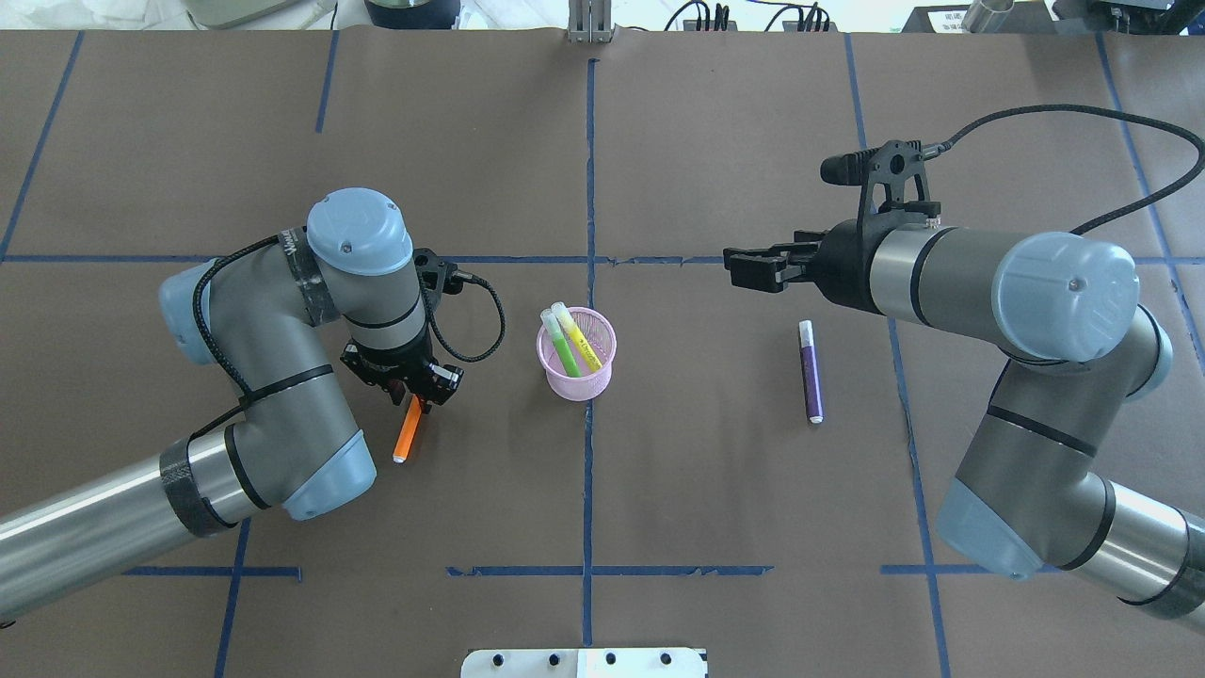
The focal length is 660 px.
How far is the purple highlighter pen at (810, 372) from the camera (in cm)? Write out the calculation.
Edges: (805, 321), (816, 424)
Actual span ≈ 13.5 cm
Apparent span = √((816 - 805)² + (424 - 321)²) = 104 px
Depth = focal length × actual span / apparent span = 660 × 13.5 / 104 = 85.7 cm
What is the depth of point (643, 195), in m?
0.935
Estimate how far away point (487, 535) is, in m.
0.767
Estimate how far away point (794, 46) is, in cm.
103.2
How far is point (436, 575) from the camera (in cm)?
75.6
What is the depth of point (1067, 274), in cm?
38.1
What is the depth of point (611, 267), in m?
0.895
